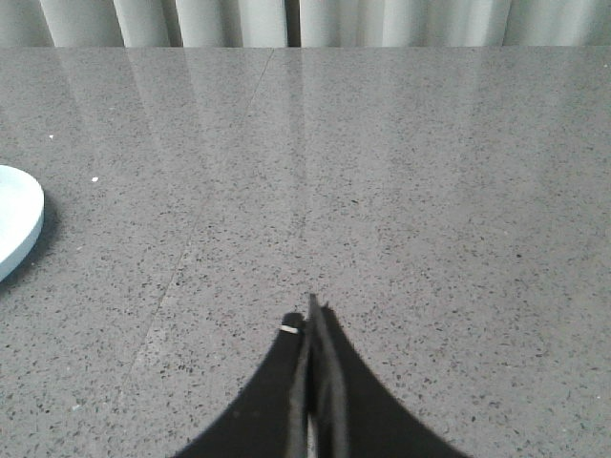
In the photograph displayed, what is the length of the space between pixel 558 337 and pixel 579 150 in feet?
0.745

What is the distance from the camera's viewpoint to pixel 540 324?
280 mm

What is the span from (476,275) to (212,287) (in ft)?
0.577

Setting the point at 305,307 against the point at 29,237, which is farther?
the point at 29,237

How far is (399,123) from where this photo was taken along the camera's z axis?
1.584ft

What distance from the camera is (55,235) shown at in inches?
14.26

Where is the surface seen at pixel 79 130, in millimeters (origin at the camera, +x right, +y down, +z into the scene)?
(-233, -92, 496)

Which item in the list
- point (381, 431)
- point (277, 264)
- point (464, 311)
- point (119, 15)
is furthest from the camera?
point (119, 15)

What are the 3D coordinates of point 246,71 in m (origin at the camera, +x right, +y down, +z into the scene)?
(-0.072, -0.190, 0.610)

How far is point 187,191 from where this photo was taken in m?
0.402

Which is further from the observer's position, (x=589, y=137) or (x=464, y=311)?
(x=589, y=137)

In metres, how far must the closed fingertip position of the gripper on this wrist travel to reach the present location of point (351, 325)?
0.174

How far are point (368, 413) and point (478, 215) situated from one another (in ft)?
1.045

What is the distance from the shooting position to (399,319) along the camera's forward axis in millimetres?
287

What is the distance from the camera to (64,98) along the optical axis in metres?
0.561

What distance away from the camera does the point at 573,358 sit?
26.2cm

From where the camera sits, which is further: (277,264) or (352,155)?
(352,155)

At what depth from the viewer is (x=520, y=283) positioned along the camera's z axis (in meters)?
0.306

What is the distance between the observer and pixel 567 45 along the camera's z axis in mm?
652

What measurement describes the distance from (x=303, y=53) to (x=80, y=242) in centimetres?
41.7

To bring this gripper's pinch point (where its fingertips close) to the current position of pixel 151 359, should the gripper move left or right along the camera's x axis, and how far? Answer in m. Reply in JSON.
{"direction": "left", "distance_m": 0.090}

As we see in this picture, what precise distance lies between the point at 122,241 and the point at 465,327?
0.810 feet

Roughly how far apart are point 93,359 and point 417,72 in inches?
19.01

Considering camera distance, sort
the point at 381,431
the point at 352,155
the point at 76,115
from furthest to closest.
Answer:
the point at 76,115 → the point at 352,155 → the point at 381,431

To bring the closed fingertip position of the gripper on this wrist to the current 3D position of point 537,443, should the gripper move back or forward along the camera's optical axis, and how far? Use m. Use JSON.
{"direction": "forward", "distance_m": 0.110}

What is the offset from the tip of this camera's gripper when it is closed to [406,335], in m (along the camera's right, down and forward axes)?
(0.058, 0.037, 0.161)

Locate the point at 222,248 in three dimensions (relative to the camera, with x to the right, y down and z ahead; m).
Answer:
(-0.058, 0.022, 0.343)
